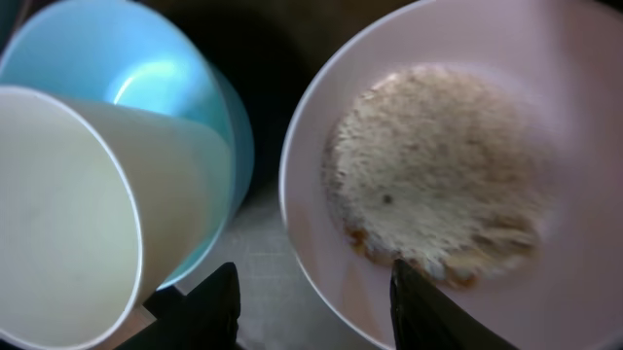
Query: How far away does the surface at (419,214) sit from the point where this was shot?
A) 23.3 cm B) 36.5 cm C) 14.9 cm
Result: C
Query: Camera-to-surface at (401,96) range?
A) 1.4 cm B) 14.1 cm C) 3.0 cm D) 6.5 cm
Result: B
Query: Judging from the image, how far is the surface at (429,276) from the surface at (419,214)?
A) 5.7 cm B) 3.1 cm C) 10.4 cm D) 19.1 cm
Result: B
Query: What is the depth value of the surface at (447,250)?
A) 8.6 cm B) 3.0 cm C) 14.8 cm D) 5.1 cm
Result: C
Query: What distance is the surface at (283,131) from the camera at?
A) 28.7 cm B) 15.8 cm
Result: B
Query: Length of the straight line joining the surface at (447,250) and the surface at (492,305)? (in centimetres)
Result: 3.2 cm
